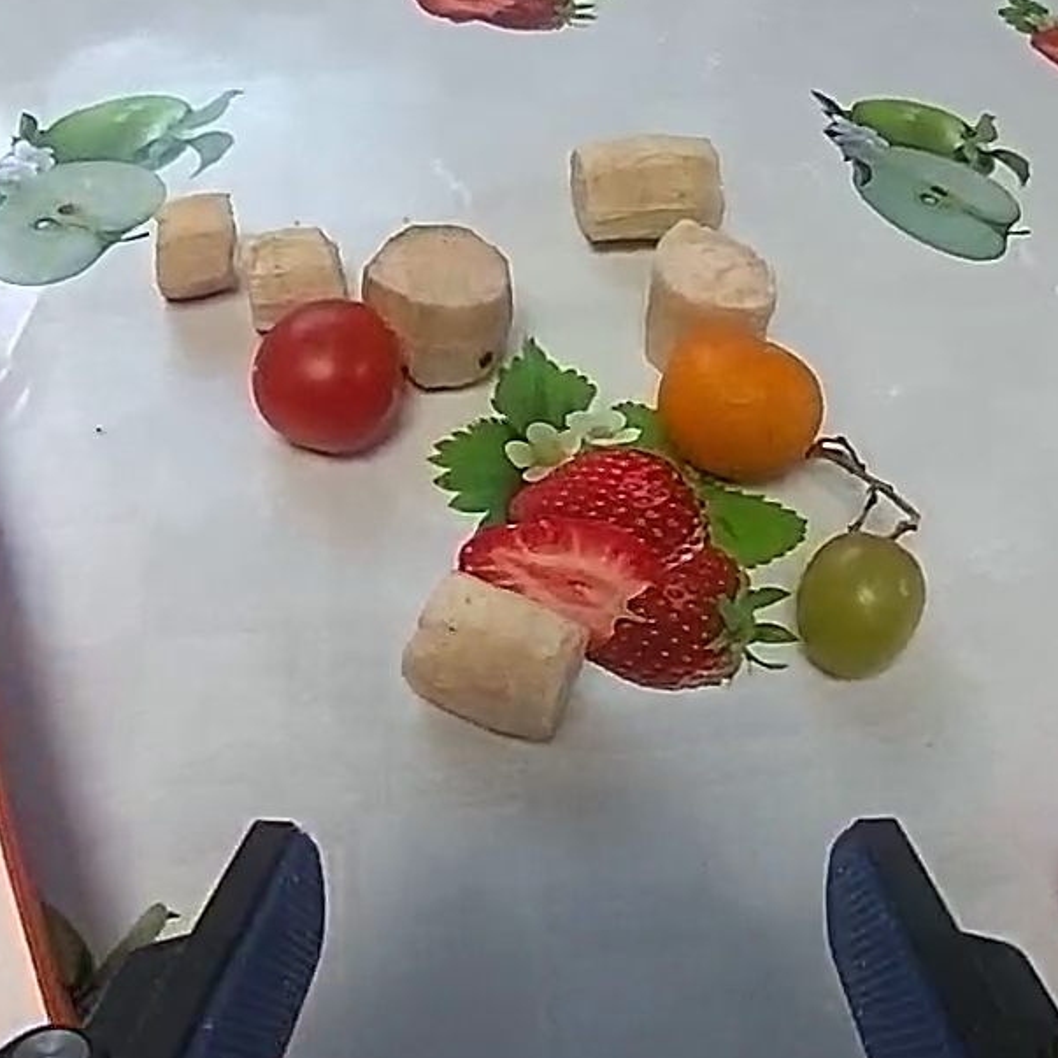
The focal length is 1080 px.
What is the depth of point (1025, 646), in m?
0.226
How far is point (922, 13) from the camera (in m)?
0.408
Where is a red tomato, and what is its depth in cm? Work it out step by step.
Pixel: (328, 360)
Edges: (327, 300), (327, 453)
Span in pixels = 453 - 300 = 153 px
Actual span ≈ 3.3 cm
Depth = focal length · actual span / span in pixels = 1080 · 3.3 / 153 = 23.3 cm
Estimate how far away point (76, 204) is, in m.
0.280
